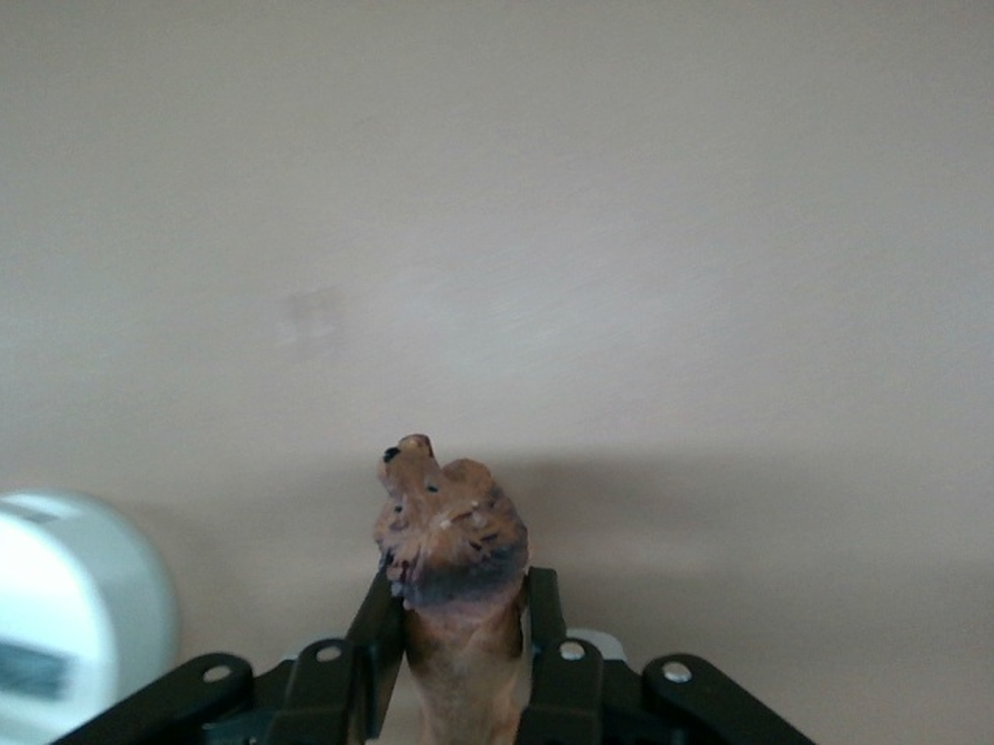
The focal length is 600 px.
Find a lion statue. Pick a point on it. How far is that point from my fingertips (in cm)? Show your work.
Where the fingertips would meet: pixel (464, 606), depth ≈ 16.4 cm
Lion statue: pixel (451, 544), depth ≈ 12.9 cm
Forward = object depth − fingertip depth = 12.9 − 16.4 = -3.5 cm
Right of the fingertips ≈ -0.1 cm
Down from the fingertips ≈ -2.7 cm
Straight-line distance = √(forward² + right² + down²) = √((-3.5)² + (-0.1)² + (-2.7)²) = 4.4 cm
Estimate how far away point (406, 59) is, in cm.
24.6
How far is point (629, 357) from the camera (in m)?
0.239
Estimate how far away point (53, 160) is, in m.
0.252
